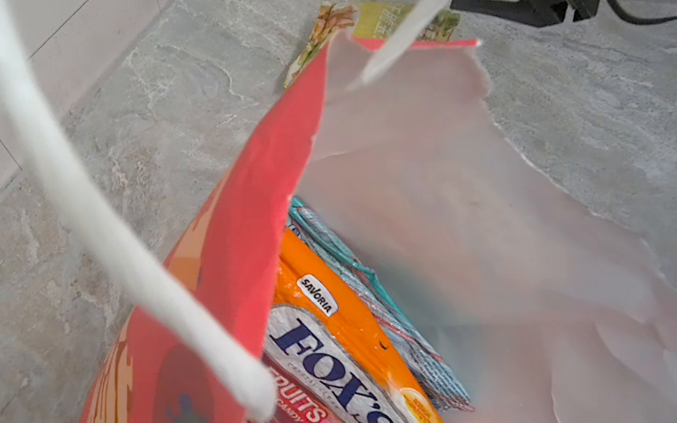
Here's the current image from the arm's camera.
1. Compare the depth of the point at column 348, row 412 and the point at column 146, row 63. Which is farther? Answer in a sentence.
That's the point at column 146, row 63.
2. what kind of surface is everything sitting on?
a grey, marble-look surface
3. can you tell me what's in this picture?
an open red paper bag with a torn edge and a white handle, holding an orange savoria pack, a fox's fruits candy pack and something with teal trim, with a green and yellow packet behind it.
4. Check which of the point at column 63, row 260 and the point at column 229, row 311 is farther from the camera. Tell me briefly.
Farther: the point at column 63, row 260
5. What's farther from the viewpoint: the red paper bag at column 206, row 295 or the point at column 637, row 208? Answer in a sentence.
The point at column 637, row 208 lies farther out.
